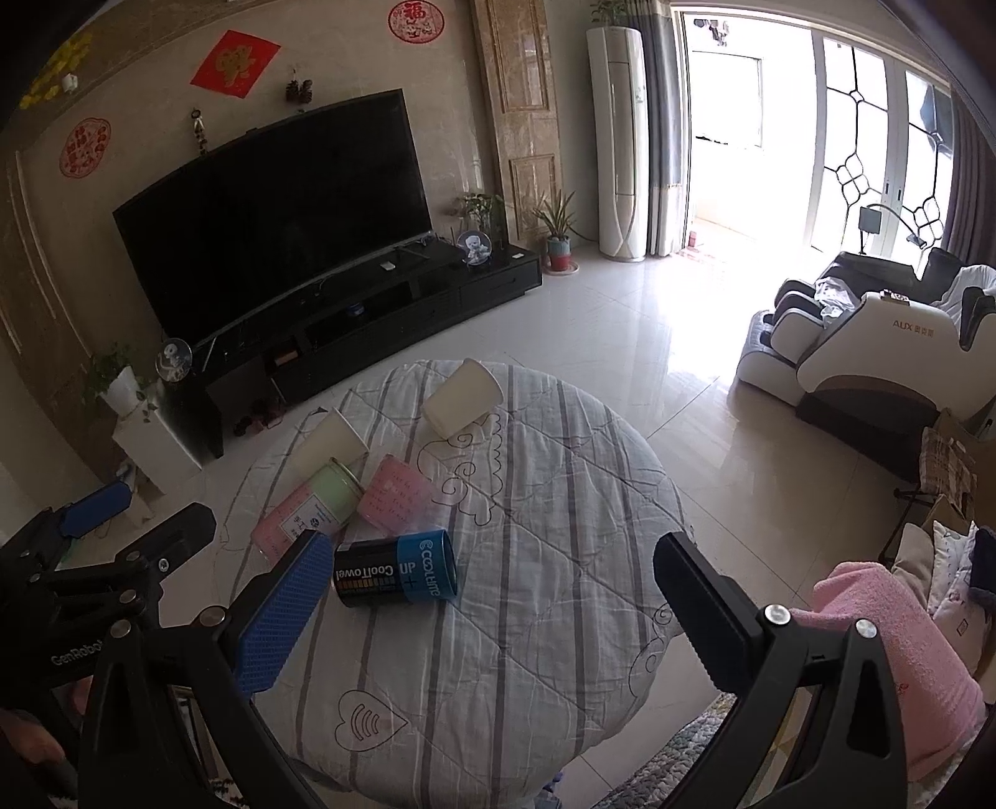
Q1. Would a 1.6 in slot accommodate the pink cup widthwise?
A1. Nope

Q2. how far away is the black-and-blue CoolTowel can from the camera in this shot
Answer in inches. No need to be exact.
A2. 12

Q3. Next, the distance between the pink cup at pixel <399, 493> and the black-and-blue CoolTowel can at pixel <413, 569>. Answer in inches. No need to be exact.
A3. 4

